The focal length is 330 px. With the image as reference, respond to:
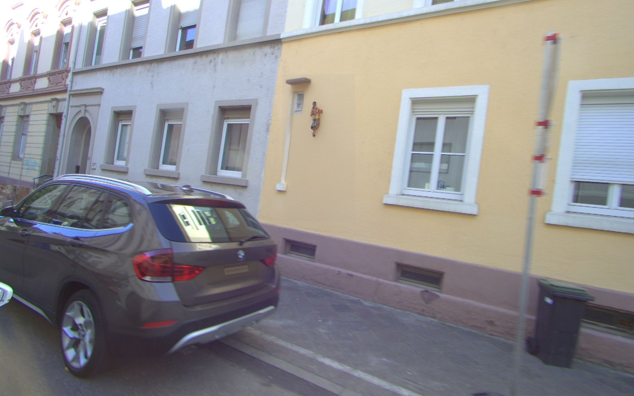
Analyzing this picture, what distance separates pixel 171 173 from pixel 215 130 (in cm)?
173

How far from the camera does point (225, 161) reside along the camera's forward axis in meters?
8.29

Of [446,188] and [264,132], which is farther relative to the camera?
[264,132]

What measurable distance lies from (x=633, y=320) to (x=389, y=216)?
3417mm

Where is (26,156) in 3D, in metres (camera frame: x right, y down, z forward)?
(-11.77, -1.94, 13.12)

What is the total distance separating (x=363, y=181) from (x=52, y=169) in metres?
13.1

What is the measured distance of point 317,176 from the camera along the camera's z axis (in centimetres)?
661

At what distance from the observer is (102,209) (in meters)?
3.36

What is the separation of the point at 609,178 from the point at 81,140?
47.4 ft

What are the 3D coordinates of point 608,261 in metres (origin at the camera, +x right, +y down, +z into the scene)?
(3.70, 0.67, 4.15)

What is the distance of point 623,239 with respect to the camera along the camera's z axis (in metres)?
4.09

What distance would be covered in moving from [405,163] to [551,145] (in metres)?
3.30

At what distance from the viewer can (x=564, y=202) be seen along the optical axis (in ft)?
14.6

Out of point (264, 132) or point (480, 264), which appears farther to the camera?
point (264, 132)

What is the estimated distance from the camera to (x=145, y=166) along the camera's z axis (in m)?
9.16

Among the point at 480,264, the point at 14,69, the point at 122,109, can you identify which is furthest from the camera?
the point at 14,69

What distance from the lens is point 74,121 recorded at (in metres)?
11.4

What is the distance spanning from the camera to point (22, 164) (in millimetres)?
13226

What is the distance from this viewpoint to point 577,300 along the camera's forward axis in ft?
12.6

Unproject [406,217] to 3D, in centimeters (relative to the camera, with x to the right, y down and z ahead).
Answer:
(148, 17, 547)

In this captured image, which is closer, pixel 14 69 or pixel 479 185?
pixel 479 185

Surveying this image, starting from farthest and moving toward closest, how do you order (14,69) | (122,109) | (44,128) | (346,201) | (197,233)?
(14,69) → (44,128) → (122,109) → (346,201) → (197,233)

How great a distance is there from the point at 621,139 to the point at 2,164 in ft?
67.2
